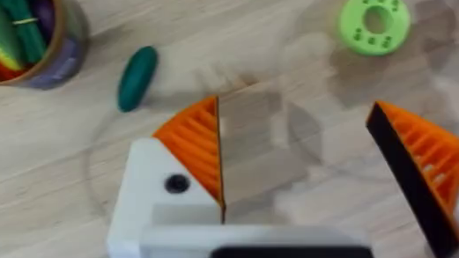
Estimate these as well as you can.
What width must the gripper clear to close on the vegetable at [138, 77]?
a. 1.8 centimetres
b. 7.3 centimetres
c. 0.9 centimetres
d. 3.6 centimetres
d
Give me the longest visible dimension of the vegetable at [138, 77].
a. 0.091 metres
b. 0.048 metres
a
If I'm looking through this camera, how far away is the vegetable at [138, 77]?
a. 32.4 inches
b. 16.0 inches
b
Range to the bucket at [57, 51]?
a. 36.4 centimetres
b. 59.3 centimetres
a
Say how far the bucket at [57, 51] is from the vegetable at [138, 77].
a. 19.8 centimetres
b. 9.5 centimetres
b
